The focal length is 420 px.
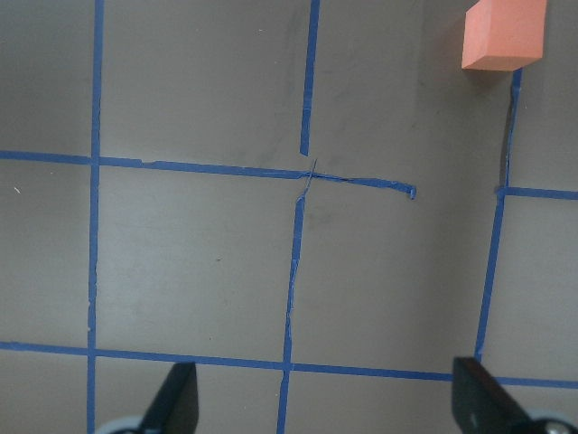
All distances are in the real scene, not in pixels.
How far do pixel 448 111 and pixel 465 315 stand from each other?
0.248 meters

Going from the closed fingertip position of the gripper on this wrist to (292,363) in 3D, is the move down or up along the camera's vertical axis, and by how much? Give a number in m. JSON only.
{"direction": "down", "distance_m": 0.125}

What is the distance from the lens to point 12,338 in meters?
0.524

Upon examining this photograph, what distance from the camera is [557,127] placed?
1.600 ft

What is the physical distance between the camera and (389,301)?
51.6 cm

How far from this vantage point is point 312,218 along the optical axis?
502mm

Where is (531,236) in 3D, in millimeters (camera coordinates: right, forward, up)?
(291, 505, -22)

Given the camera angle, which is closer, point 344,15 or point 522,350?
point 344,15

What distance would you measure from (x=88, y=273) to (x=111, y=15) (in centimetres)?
30.2

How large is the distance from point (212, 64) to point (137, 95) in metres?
0.094

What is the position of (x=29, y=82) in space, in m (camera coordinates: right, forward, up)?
(-0.301, 0.481, 0.157)

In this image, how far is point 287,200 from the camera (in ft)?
1.639

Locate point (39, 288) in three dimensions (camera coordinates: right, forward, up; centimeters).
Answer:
(-30.9, 51.5, -8.7)

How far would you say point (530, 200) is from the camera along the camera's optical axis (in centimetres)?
49.9

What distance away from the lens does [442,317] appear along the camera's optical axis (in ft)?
1.703

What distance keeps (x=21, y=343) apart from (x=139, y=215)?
226 mm

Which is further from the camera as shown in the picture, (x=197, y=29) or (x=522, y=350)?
(x=522, y=350)

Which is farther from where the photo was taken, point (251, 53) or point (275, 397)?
point (275, 397)

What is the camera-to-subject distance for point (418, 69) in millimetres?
479

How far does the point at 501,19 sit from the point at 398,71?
0.112 metres

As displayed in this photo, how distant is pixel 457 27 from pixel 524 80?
3.90 inches

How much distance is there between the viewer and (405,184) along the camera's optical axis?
0.497 metres

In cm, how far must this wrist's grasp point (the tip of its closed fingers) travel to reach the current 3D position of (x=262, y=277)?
35.5

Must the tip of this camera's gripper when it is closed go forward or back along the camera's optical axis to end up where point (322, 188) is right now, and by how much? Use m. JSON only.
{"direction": "forward", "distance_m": 0.337}

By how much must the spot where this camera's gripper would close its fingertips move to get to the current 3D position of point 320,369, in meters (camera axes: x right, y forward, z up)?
(0.026, 0.368, -0.132)
